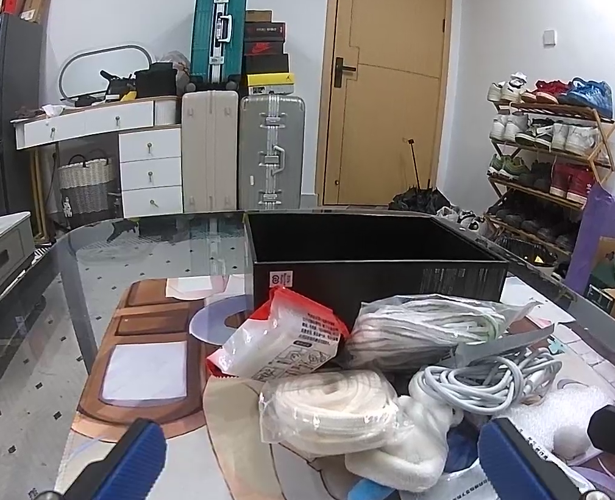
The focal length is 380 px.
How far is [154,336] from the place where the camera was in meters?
0.261

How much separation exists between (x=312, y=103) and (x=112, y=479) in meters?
2.563

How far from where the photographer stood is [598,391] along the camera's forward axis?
175 mm

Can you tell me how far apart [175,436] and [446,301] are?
6.61 inches

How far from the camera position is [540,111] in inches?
60.07

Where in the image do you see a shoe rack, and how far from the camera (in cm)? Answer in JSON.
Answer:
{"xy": [551, 163], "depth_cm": 155.3}

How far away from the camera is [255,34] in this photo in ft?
6.202

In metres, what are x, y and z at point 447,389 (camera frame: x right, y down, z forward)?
(0.067, 0.065, 0.160)

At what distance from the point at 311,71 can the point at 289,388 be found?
249.9 cm

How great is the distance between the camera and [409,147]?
2639mm

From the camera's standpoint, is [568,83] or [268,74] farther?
[268,74]

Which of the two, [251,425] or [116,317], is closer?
[251,425]

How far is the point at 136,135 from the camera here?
1797mm

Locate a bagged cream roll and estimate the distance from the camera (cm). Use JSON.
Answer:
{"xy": [332, 413], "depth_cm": 13.7}

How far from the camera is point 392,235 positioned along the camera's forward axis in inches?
13.57

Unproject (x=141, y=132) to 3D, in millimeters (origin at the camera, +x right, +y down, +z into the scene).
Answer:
(-874, -655, 1796)

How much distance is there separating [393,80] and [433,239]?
2.478m

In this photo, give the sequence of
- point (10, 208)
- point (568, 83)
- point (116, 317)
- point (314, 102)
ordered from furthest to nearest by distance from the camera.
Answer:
point (314, 102) > point (10, 208) > point (568, 83) > point (116, 317)

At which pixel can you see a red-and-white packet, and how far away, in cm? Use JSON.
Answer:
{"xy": [283, 340], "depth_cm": 17.3}

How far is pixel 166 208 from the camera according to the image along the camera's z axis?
197.0 centimetres

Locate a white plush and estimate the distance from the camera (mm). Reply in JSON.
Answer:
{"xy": [417, 444], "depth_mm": 135}

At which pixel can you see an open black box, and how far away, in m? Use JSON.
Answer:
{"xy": [375, 267], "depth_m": 0.222}
